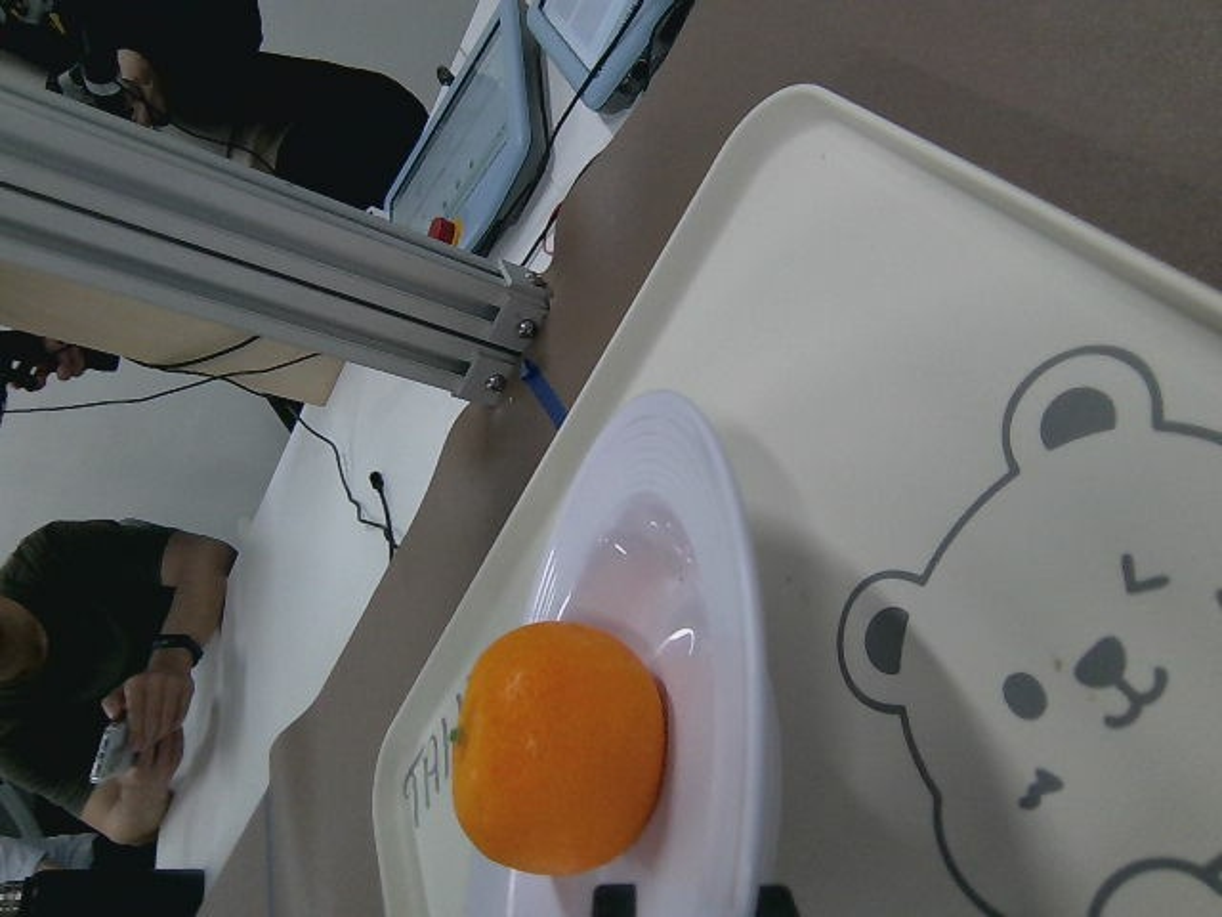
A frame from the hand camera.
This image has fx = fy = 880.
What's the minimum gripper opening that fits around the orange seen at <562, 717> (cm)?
4.6 cm

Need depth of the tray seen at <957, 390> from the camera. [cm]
22.7 cm

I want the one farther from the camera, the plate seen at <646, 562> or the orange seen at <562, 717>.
The plate

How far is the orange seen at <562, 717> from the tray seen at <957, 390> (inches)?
5.1 in

